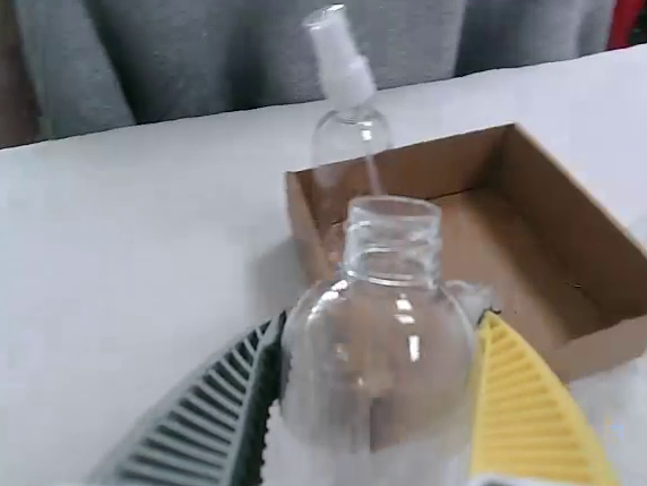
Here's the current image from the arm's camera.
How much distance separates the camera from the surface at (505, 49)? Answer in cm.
55.8 cm
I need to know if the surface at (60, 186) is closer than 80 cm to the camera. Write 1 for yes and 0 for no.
1
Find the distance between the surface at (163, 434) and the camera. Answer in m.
0.088 m
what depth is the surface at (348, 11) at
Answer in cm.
48.0 cm
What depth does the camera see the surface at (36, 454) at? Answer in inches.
11.0 in
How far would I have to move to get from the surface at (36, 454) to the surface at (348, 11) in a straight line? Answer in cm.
42.5 cm
